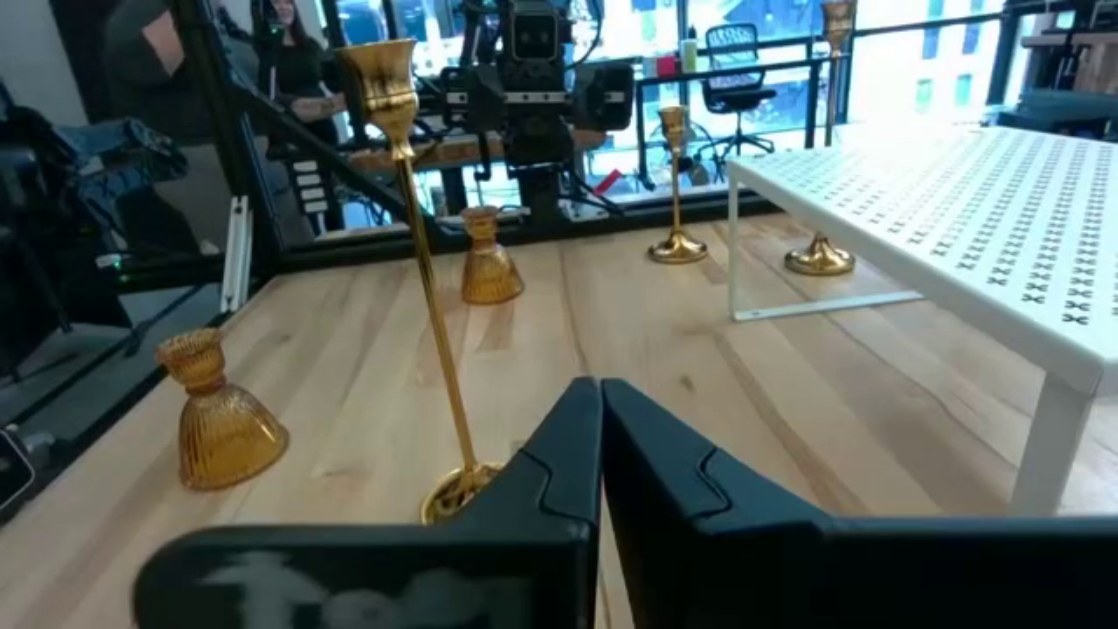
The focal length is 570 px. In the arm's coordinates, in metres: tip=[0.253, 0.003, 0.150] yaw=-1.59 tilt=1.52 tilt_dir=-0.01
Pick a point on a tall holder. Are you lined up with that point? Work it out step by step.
Tall holder: pixel (378, 62)
Spot straight below the gripper: below the image
Error right in the image ≈ -0.067 m
Error up in the image ≈ 0.139 m
Image right, in the arm's axes = (cos(yaw), sin(yaw)) = (cos(-1.59), sin(-1.59)) = (-0.019, -1.000)
Image up, in the arm's axes = (-sin(yaw), cos(yaw)) = (1.000, -0.019)
Move = error right × image right + error up × image up = -0.067 × (-0.019, -1.000) + 0.139 × (1.000, -0.019) = (0.140, 0.064) m
New position = tip + move = (0.253, 0.003) + (0.140, 0.064) = (0.393, 0.067) m
Length of the move = √(0.140² + 0.064²) = 0.154 m
Lined up (within 0.02 m)? 0.154 ≥ 0.02, so no
